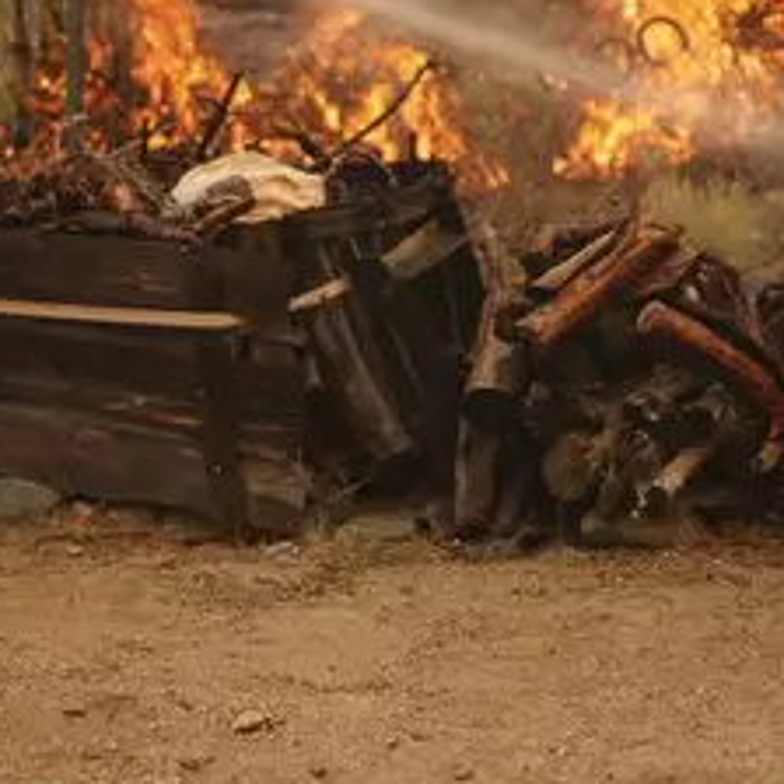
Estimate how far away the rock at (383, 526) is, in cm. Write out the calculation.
Edges: (338, 531), (418, 528)
True size: about 24.8 cm
Size in the image = sqrt((418 - 338)^2 + (531 - 528)^2) = 80 px
Focal length: about 2100 px
Distance from the camera = focal length * true size / size in the image = 2100 * 24.8 / 80 = 651.0 cm
